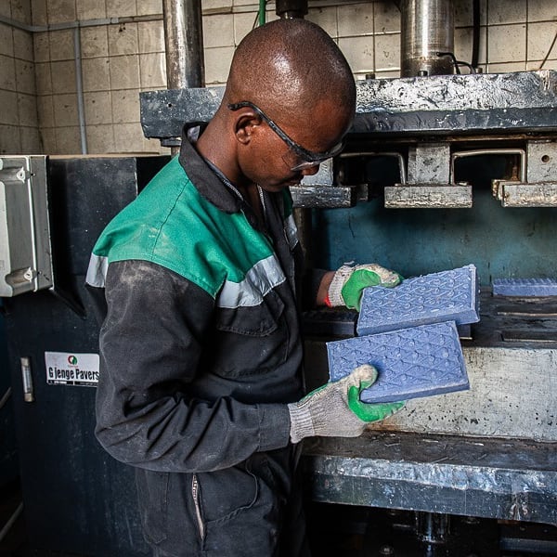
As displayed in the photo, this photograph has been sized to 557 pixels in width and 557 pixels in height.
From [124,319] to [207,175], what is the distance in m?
0.32

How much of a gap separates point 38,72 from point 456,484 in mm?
2905

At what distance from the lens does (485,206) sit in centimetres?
261

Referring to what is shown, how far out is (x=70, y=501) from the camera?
82.0 inches

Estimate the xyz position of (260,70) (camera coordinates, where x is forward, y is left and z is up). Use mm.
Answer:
(1129, 33, 376)

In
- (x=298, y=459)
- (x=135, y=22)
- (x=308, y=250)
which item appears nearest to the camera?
(x=298, y=459)

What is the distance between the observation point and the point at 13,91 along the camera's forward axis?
10.3 ft

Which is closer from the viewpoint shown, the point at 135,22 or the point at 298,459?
the point at 298,459

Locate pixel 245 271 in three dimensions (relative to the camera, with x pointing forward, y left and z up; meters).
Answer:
(1.21, 0.06, 0.01)

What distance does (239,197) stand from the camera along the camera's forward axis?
124 cm

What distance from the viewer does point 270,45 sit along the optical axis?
113 centimetres

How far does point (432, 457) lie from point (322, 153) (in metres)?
0.82

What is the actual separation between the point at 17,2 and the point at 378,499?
293 centimetres

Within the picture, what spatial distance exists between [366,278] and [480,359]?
361 mm

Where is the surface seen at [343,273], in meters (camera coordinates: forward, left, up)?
(1.79, -0.19, 0.01)

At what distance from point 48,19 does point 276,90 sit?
102 inches

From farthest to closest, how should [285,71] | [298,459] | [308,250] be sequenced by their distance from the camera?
1. [308,250]
2. [298,459]
3. [285,71]

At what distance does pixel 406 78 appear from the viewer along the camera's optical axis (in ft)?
4.87

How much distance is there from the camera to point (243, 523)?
1279mm

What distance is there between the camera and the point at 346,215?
2.75m

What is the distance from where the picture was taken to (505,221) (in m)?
2.59

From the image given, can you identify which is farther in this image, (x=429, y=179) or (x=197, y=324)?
(x=429, y=179)

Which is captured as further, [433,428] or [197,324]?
[433,428]
